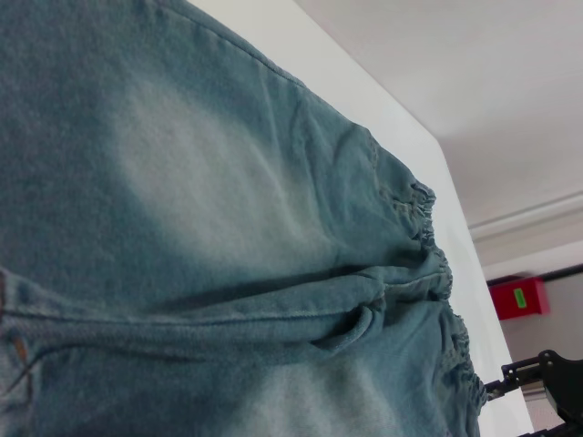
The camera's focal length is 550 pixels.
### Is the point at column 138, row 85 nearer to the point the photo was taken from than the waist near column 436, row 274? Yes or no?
yes

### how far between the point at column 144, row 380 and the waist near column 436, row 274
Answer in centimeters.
33.2 centimeters

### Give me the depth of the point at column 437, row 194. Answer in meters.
0.754 meters

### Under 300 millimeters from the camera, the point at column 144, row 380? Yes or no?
yes

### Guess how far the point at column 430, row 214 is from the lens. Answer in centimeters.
56.9 centimeters

